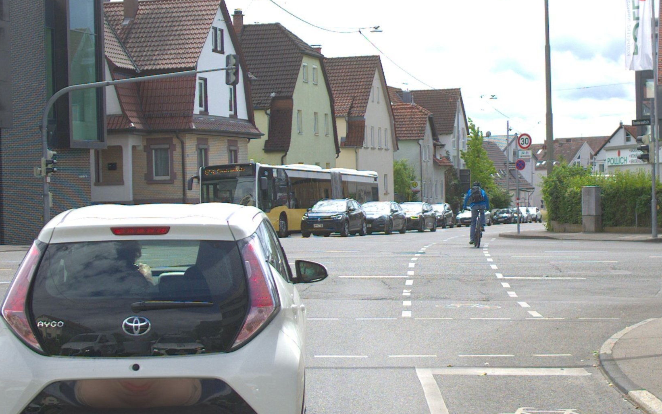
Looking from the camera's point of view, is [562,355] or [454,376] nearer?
[454,376]

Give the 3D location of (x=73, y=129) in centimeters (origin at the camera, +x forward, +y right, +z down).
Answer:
(5052, -939, -280)

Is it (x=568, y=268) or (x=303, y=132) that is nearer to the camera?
(x=568, y=268)

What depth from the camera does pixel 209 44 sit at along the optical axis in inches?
2435

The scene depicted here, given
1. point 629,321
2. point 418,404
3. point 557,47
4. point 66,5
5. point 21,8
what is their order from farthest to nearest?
point 557,47 → point 66,5 → point 21,8 → point 629,321 → point 418,404

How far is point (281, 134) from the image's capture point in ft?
243

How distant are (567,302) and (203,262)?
45.9 feet

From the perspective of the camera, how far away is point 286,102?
74.4m

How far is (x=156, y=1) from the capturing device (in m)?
65.2

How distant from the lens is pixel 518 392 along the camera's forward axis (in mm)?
10707

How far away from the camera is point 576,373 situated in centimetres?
1196

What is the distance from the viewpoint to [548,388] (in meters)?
11.1

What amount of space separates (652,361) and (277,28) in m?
67.2

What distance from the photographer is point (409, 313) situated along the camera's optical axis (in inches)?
704

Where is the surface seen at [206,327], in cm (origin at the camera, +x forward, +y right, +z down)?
(653, -59, 57)

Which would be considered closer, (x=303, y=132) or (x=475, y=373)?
(x=475, y=373)

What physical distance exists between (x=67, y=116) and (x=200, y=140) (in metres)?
11.1

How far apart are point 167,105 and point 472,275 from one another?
37.9 metres

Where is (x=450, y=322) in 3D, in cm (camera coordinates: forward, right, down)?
(1664, 144, 138)

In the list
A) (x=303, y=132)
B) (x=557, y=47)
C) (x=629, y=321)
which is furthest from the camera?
(x=303, y=132)

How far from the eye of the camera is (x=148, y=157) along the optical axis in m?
61.5

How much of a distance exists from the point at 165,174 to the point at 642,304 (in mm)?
43366

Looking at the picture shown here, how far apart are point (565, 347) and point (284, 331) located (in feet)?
25.7
